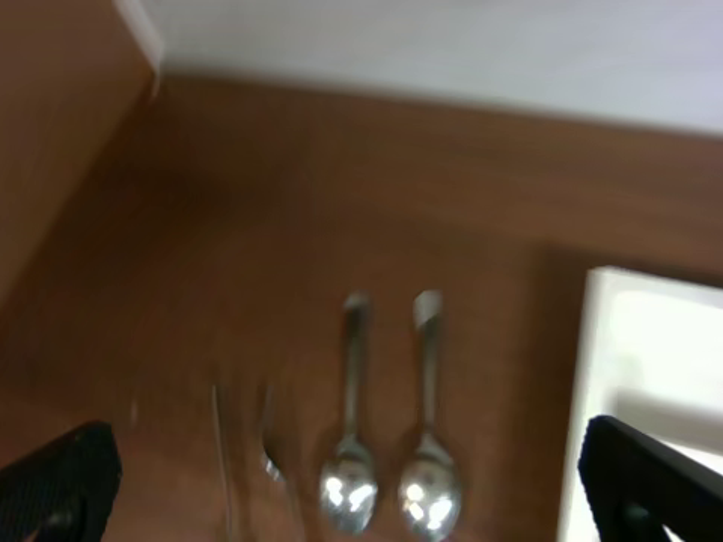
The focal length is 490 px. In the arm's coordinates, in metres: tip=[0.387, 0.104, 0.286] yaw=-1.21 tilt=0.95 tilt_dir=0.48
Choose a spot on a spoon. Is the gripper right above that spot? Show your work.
Spoon: at (431, 499)
Where the gripper would land: (420, 506)
Gap right in the picture ≈ 0.008 m
Gap up in the picture ≈ 0.004 m
Picture right, in the arm's axes = (cos(yaw), sin(yaw)) = (cos(-1.21), sin(-1.21)) = (0.353, -0.936)
Picture up, in the arm's axes = (-sin(yaw), cos(yaw)) = (0.936, 0.353)
Move = gap right × picture right + gap up × picture up = 0.008 × (0.353, -0.936) + 0.004 × (0.936, 0.353) = (0.007, -0.006) m
Goal = tip + move = (0.387, 0.104) + (0.007, -0.006) = (0.394, 0.098) m
Length of the move = √(0.007² + (-0.006)²) = 0.009 m
Lined up (within 0.02 m)? 0.009 < 0.02, so yes
